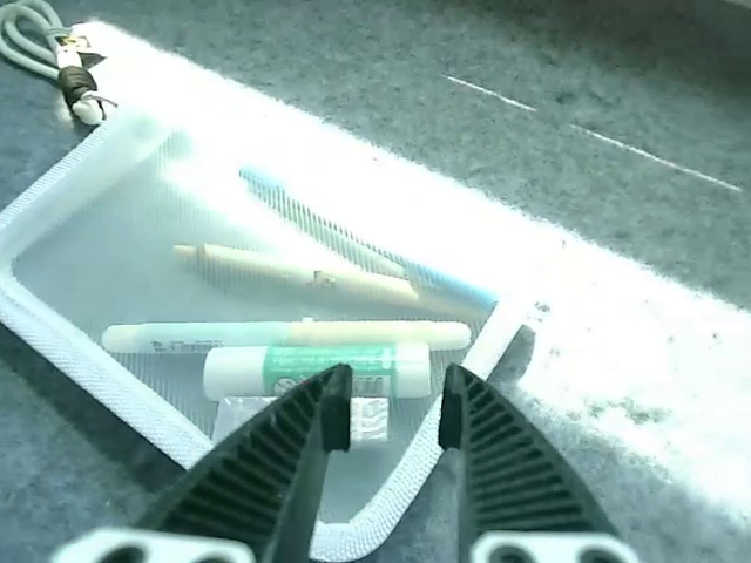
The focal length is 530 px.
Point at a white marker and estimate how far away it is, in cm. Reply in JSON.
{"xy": [153, 337], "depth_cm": 21.5}
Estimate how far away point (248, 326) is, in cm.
21.7
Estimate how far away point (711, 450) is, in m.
0.195
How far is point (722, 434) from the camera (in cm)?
19.8
